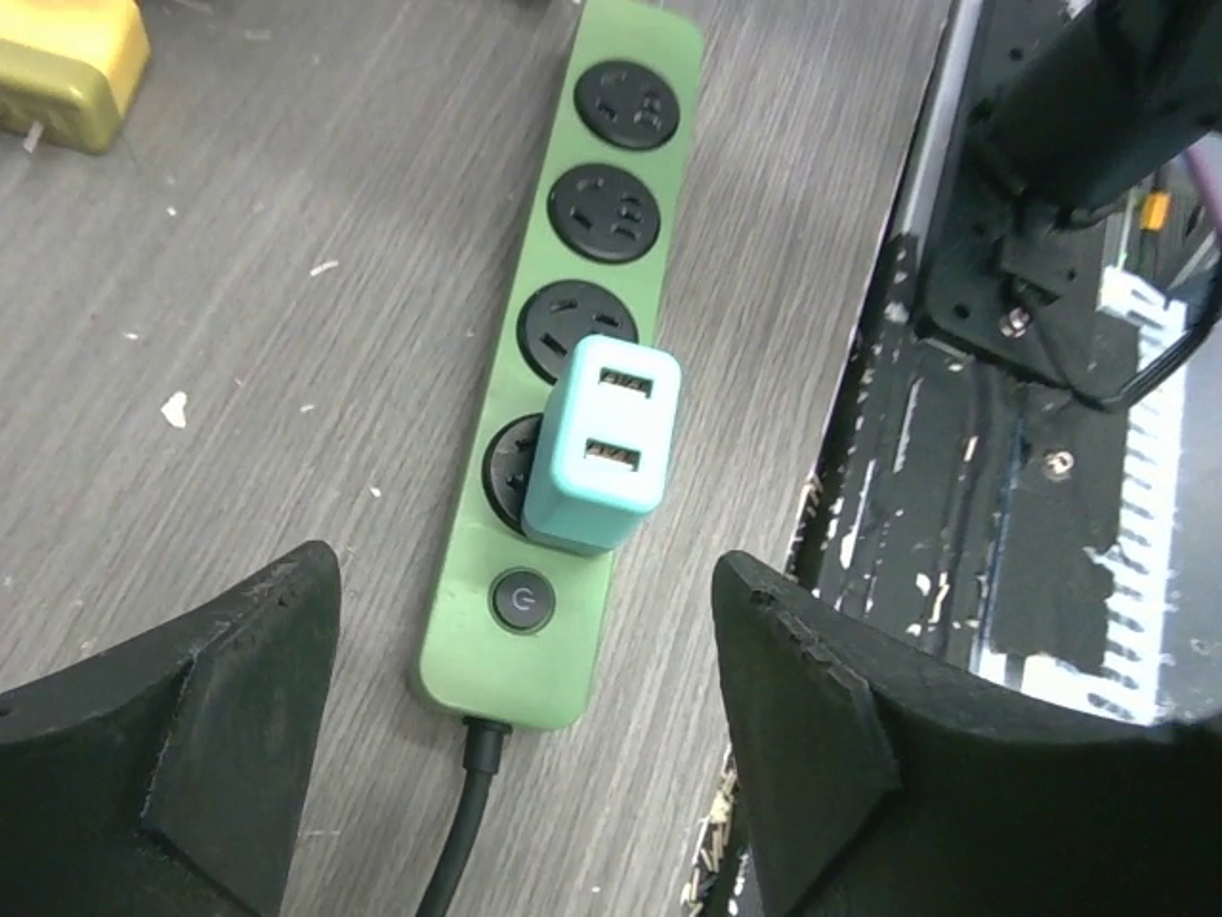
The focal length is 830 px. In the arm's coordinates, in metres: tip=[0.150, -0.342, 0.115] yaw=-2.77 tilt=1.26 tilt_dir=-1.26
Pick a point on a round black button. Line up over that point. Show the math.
Round black button: pixel (522, 593)
Going straight down, the gripper lands at: (475, 630)
Error right in the picture: about 0.011 m
Error up in the picture: about 0.010 m
Picture right, in the arm's axes = (cos(yaw), sin(yaw)) = (cos(-2.77), sin(-2.77)) = (-0.932, -0.363)
Picture up, in the arm's axes = (-sin(yaw), cos(yaw)) = (0.363, -0.932)
Move = error right * picture right + error up * picture up = 0.011 * (-0.932, -0.363) + 0.010 * (0.363, -0.932) = (-0.007, -0.013) m
New position = tip + move = (0.150, -0.342) + (-0.007, -0.013) = (0.143, -0.355) m
Length of the move = sqrt((-0.007)^2 + (-0.013)^2) = 0.015 m
Already lined up (within 0.02 m)? 0.015 < 0.02, so yes
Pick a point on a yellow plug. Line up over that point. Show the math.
Yellow plug: pixel (50, 56)
Going straight down, the gripper lands at: (475, 630)
Error right in the picture: about -0.131 m
Error up in the picture: about 0.160 m
Picture right, in the arm's axes = (cos(yaw), sin(yaw)) = (cos(-2.77), sin(-2.77)) = (-0.932, -0.363)
Picture up, in the arm's axes = (-sin(yaw), cos(yaw)) = (0.363, -0.932)
Move = error right * picture right + error up * picture up = -0.131 * (-0.932, -0.363) + 0.160 * (0.363, -0.932) = (0.180, -0.102) m
New position = tip + move = (0.150, -0.342) + (0.180, -0.102) = (0.330, -0.444) m
Length of the move = sqrt(0.180^2 + (-0.102)^2) = 0.207 m
Already lined up (within 0.02 m)? 0.207 >= 0.02, so no
